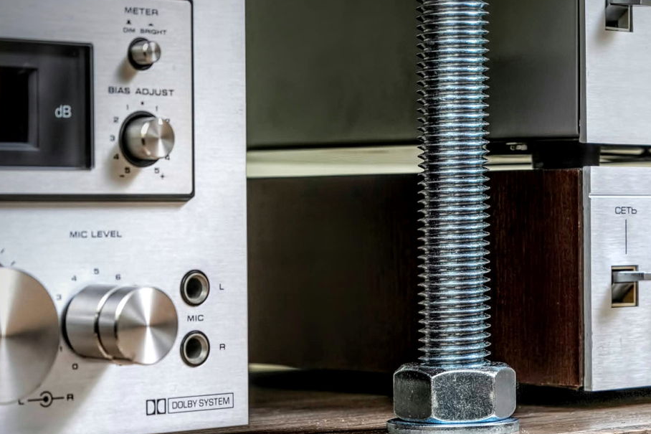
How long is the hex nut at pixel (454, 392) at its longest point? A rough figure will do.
4 centimetres
